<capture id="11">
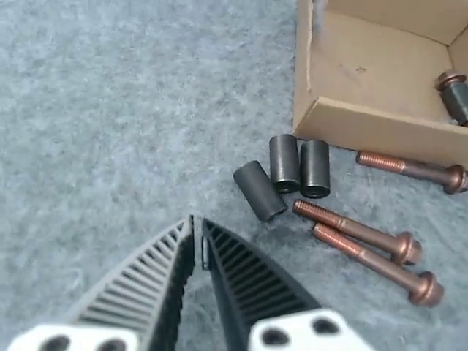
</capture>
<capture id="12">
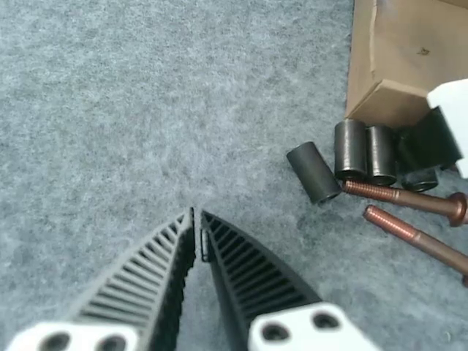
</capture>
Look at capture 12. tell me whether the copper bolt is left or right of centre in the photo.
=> right
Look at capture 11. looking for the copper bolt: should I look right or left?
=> right
